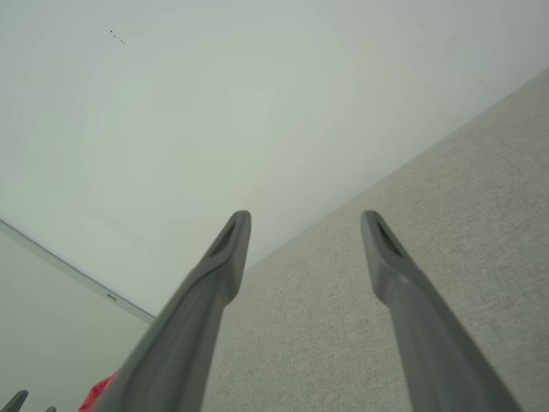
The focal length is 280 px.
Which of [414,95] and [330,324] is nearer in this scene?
[330,324]

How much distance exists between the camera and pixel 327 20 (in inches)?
18.05

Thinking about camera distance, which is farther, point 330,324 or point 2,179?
point 2,179

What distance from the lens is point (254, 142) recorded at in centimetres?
61.2

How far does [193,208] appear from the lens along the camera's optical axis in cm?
75.6

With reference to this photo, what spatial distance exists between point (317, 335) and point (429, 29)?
498 mm

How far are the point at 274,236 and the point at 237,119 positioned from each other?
0.310 metres

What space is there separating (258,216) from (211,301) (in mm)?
639

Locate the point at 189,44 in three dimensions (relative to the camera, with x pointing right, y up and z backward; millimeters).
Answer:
(-160, 305, -536)

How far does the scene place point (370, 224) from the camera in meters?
0.092

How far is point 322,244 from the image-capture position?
41.4 cm

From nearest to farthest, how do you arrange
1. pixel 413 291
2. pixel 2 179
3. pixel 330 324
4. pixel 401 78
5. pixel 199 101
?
pixel 413 291
pixel 330 324
pixel 401 78
pixel 199 101
pixel 2 179

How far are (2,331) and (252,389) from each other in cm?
88.5

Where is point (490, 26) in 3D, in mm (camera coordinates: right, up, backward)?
(349, 292, -400)

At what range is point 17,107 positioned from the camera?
706 millimetres

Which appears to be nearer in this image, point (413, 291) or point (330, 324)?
point (413, 291)

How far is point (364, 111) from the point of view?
20.56 inches

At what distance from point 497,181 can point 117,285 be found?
1.132 metres

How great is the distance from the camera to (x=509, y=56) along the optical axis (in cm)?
41.4

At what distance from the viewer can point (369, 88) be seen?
1.634 ft

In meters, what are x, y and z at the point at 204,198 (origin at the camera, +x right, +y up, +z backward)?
(-0.176, 0.019, -0.728)

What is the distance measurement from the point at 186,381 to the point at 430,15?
56.7 cm

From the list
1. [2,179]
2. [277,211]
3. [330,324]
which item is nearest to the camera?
[330,324]
